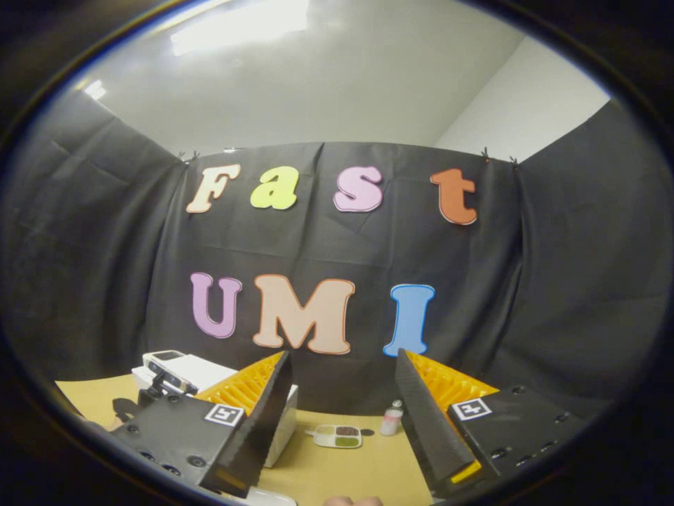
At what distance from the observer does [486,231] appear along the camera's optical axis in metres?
0.761

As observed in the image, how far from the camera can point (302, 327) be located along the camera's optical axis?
76.0cm

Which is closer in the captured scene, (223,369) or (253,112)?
(223,369)

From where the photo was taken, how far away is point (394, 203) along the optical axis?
820 millimetres

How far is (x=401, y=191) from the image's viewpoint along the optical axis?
824mm

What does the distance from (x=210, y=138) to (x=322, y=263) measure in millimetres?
2344

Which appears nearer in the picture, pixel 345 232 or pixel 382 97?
pixel 345 232

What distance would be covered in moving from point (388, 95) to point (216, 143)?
1.927m

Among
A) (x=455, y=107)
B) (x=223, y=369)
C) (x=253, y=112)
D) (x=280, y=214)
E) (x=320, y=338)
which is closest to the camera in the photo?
(x=223, y=369)

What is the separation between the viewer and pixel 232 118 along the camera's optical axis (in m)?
1.676

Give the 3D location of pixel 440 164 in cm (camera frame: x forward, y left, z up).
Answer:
(83.2, -44.6, 43.6)

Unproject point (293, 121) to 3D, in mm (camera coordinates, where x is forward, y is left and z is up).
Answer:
(1837, 429, 1475)

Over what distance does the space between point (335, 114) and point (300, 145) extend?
1.236 metres

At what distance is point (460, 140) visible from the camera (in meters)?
1.468

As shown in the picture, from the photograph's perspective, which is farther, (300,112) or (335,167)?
(300,112)

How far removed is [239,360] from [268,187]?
32.42 inches

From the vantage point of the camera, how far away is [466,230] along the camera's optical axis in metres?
0.777

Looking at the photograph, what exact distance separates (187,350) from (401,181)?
1.231 metres

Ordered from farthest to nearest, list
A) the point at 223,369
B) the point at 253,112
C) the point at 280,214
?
1. the point at 253,112
2. the point at 280,214
3. the point at 223,369

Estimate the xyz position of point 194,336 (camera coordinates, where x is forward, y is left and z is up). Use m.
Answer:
(0.768, 0.618, -0.406)

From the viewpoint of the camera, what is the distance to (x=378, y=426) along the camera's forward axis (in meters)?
0.598

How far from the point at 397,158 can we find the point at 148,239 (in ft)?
4.145

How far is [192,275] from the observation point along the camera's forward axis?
0.837 metres
